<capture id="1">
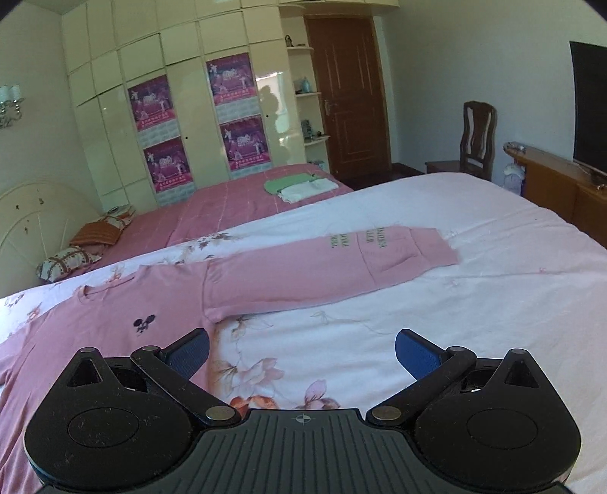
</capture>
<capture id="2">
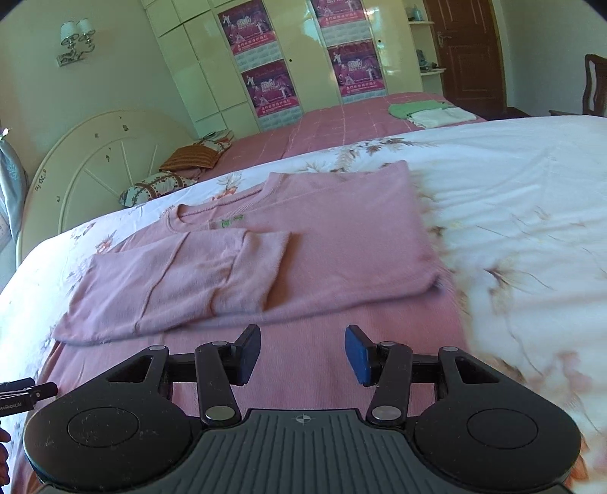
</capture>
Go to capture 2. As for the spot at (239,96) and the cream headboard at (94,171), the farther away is the spot at (239,96).
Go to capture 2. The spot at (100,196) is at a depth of one hundred nineteen centimetres.
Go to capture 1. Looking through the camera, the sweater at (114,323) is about thirty-seven centimetres away.
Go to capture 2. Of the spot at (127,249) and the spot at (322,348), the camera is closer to the spot at (322,348).
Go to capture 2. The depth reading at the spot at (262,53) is one hundred eighty-two centimetres.
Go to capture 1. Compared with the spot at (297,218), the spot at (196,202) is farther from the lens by one hundred fourteen centimetres.
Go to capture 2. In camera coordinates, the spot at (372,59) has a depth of one hundred seventy-nine centimetres.
